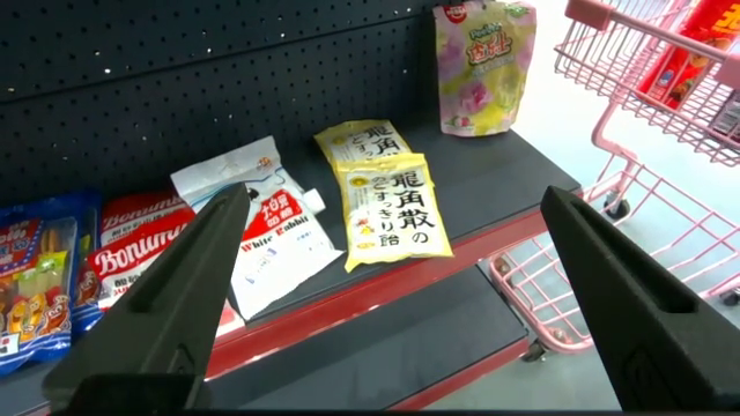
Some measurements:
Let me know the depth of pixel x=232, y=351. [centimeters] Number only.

42.3

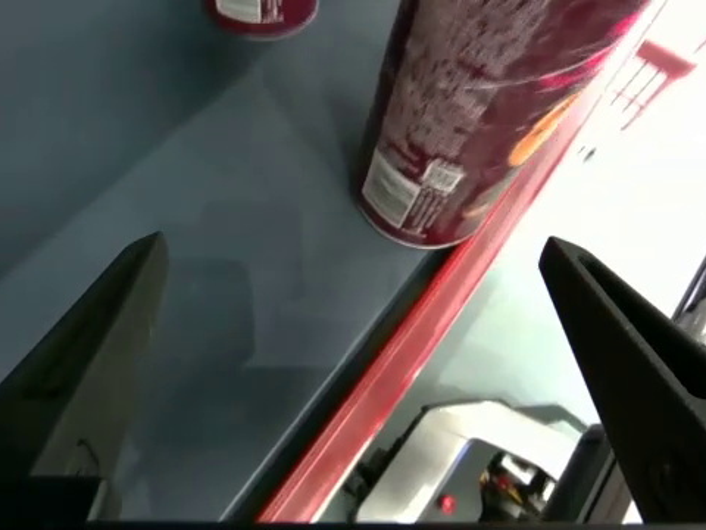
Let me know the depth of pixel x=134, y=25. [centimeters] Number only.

26.9

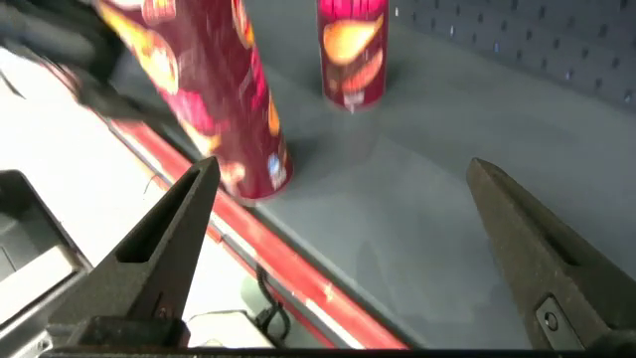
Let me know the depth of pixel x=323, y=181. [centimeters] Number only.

29.3

